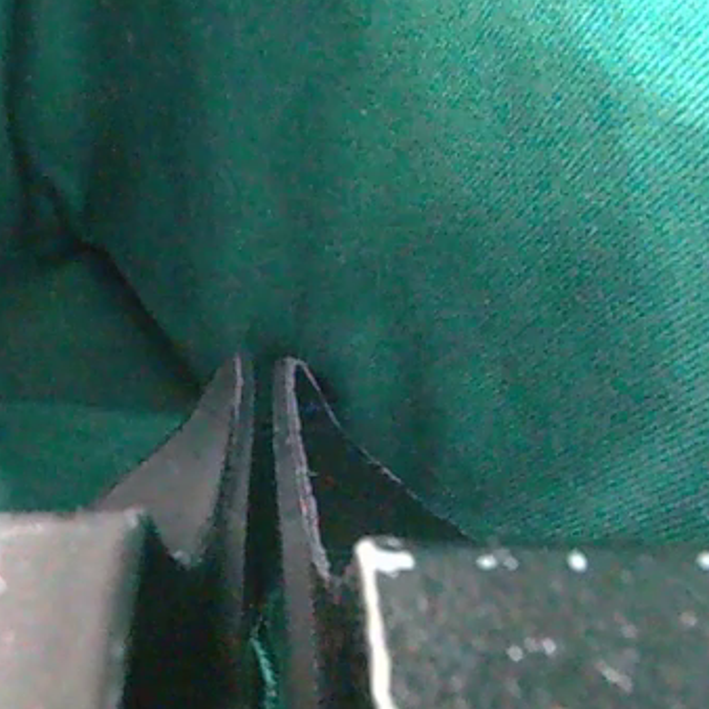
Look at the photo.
For the green cloth at x=483, y=87, what's the left/right correction for the gripper? -> 1.2 inches right
how far forward along the gripper's pointing direction is the green cloth at x=483, y=87 relative to the finger tips -> 0.4 inches
